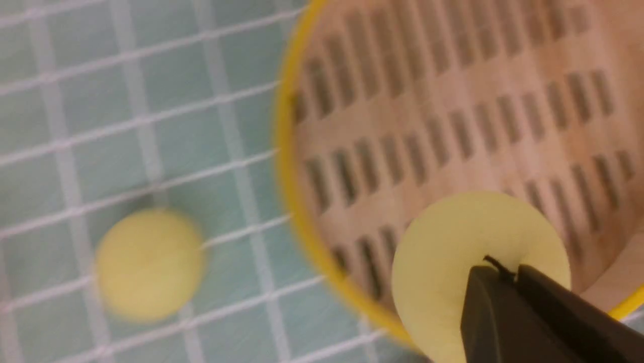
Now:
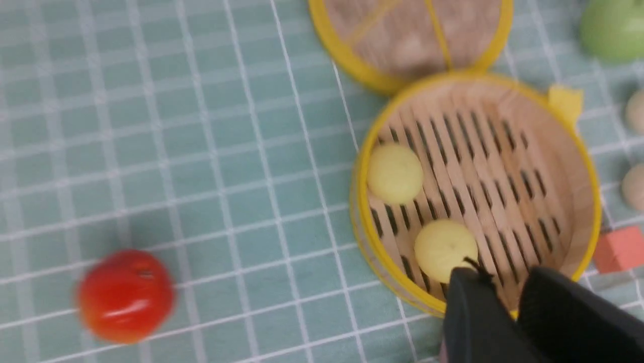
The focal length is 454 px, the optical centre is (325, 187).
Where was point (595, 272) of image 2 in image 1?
out of view
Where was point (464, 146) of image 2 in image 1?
[475, 40]
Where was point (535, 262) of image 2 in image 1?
[591, 236]
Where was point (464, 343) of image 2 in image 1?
on the gripper
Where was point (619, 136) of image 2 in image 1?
out of view
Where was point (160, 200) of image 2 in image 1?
out of view
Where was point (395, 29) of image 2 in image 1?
out of view
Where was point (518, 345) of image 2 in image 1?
on the gripper
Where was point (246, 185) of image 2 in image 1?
[100, 124]
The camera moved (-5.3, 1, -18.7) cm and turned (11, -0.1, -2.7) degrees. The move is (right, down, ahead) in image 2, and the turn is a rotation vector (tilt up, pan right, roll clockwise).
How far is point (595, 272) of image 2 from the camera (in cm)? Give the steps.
Match in image 1: out of view, so can't triangulate
Depth ≈ 45.9 cm
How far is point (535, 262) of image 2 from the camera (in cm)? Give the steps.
Match in image 1: (591, 236)
Lens distortion: small
Without the rotation = (591, 236) rotated by (-11, 0.1, 2.7) degrees = (599, 341)
Shift in y = 341 − 262 = 79 px
Pixels from centre = 341 − 187 = 154 px
Depth = (focal length × move down − pixels from centre × move ahead) / shift = (454 × 1 − 154 × (-18.7)) / 79 = (454 − (-2879.8)) / 79 = 3333.8 / 79 = 42.2 cm
